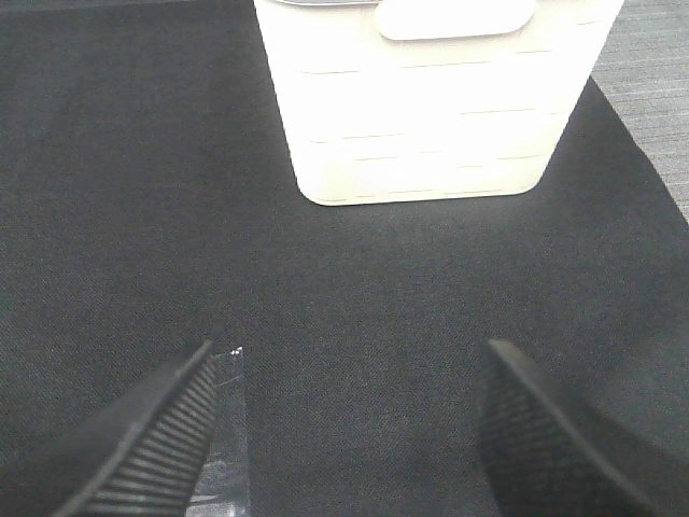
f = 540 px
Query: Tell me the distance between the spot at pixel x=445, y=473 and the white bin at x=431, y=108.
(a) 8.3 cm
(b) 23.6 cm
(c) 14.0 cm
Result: b
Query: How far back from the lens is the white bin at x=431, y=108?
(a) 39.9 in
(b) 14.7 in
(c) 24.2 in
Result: b
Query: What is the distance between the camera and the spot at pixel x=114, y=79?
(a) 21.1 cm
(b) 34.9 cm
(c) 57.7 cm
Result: c
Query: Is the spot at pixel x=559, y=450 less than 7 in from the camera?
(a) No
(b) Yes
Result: b
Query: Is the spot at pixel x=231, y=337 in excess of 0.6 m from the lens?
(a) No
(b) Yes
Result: a
